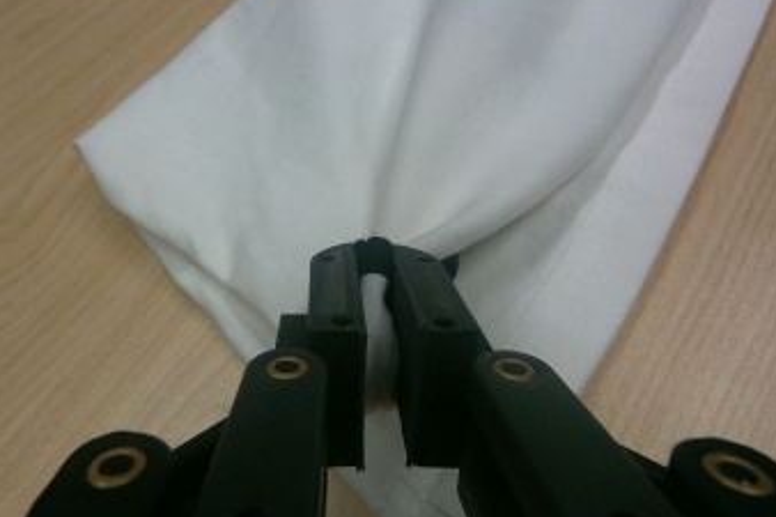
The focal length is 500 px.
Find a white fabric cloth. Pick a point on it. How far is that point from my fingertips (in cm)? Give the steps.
Where the fingertips would meet: pixel (363, 279), depth ≈ 11.4 cm
White fabric cloth: pixel (471, 113), depth ≈ 14.6 cm
Ahead = object depth - fingertip depth = 14.6 - 11.4 = 3.2 cm
Right of the fingertips ≈ 3.4 cm
Down from the fingertips ≈ -4.6 cm
Straight-line distance = √(ahead² + right² + down²) = √(3.2² + 3.4² + (-4.6)²) = 6.6 cm
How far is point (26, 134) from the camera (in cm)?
20.7
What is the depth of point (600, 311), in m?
0.097
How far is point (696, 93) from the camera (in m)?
0.144
